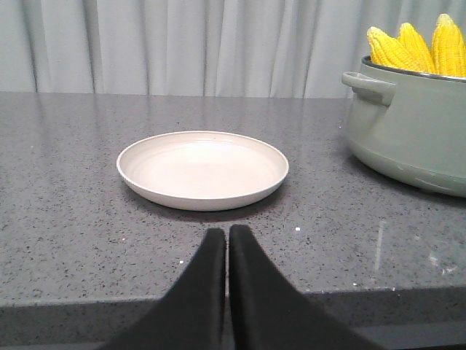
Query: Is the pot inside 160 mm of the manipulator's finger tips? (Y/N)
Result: N
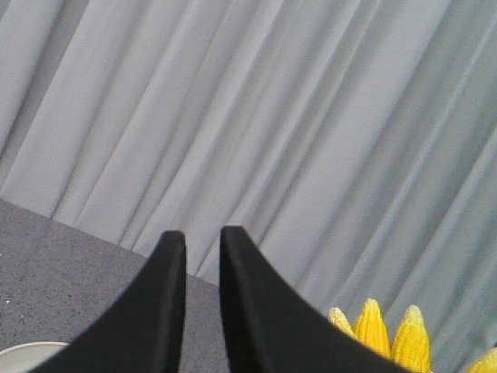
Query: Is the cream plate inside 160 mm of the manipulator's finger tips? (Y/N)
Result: N
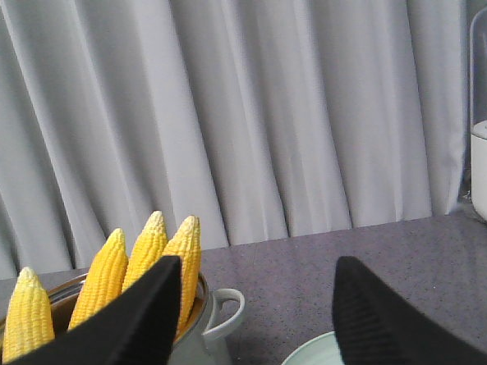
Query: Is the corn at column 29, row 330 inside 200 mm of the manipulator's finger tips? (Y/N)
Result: N
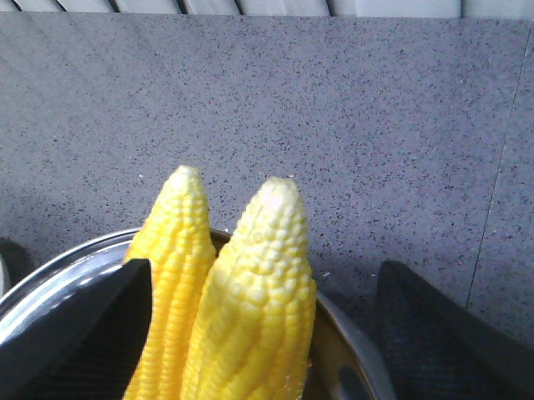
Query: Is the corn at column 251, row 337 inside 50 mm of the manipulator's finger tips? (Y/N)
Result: Y
